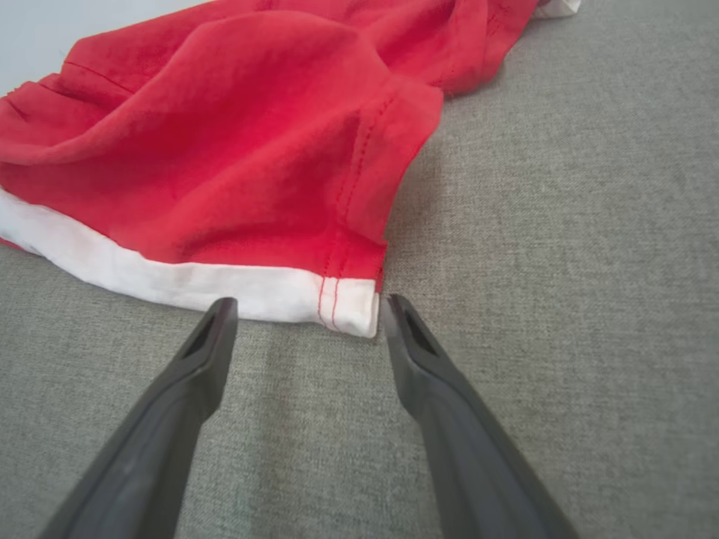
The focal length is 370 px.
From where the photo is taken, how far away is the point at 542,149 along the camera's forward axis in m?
0.150

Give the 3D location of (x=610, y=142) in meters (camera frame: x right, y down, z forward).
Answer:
(0.094, -0.048, 0.145)

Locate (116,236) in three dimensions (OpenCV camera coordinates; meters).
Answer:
(-0.111, -0.015, 0.158)

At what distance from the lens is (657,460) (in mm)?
95

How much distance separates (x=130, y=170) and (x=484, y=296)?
0.153 meters

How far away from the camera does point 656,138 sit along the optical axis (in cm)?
14.2

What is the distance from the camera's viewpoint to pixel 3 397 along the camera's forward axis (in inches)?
5.79

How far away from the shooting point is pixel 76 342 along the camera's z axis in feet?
0.495

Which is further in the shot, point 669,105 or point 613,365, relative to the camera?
point 669,105

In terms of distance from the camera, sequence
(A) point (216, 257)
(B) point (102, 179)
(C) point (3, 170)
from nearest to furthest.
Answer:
(A) point (216, 257), (B) point (102, 179), (C) point (3, 170)

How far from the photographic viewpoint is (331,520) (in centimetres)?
10.1

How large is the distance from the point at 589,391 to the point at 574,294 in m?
0.029

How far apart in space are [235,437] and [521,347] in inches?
3.69

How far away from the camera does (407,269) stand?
0.134m

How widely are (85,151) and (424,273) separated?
0.486 feet

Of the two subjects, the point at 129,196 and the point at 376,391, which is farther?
the point at 129,196

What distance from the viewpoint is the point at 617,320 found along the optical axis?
4.44 inches

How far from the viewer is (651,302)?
113 mm

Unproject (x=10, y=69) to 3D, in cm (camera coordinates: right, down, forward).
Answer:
(-65.7, -37.9, 60.5)

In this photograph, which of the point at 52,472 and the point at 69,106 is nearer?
the point at 52,472

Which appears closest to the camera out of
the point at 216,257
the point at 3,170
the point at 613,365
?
the point at 613,365

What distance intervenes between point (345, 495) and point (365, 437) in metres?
0.016

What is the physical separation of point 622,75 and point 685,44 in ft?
0.129
